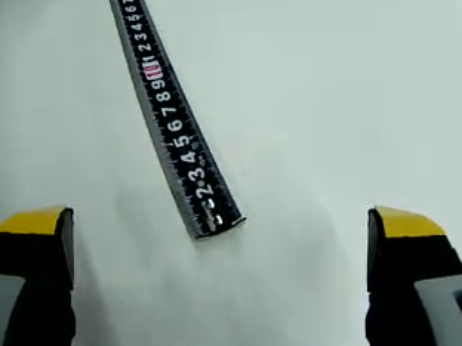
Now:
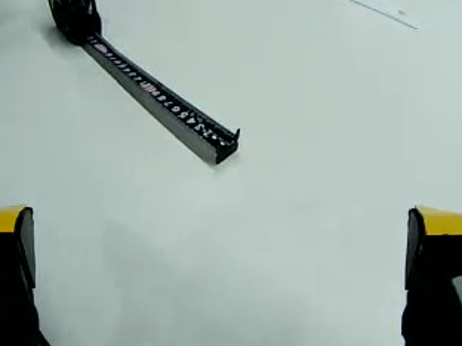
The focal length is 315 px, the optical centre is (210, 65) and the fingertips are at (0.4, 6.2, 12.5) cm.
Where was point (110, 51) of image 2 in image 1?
out of view
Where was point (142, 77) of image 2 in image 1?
[144, 26]
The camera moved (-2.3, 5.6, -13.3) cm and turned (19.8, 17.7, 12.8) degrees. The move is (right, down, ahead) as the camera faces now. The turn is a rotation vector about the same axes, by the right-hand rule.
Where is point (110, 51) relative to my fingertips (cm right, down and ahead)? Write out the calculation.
In image 1: out of view, so can't triangulate
Depth by eye: about 34.8 cm
Right of the camera: about -11.5 cm
Down from the camera: about -1.7 cm
Offset = (right, down, depth) - fingertips = (-11.5, -1.7, 34.8) - (0.4, 6.2, 12.5) = (-11.9, -7.9, 22.3) cm
Is that point where the fingertips would close? no
